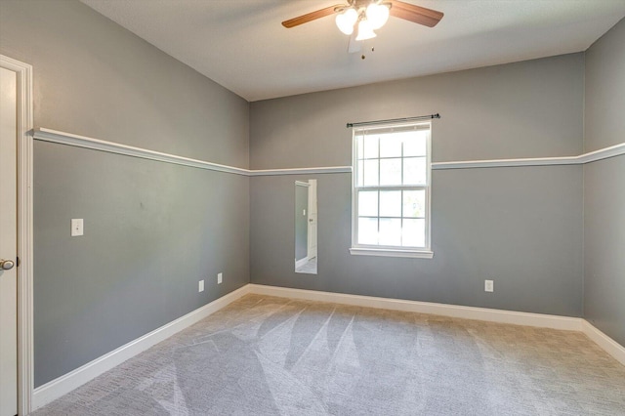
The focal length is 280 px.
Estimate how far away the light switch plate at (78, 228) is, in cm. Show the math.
Edge pixels: (77, 218), (77, 236)
Physical size ~ 12.8 cm
Size in the image = 236 - 218 = 18 px
Depth = focal length * physical size / size in the image = 280 * 12.8 / 18 = 199.1 cm
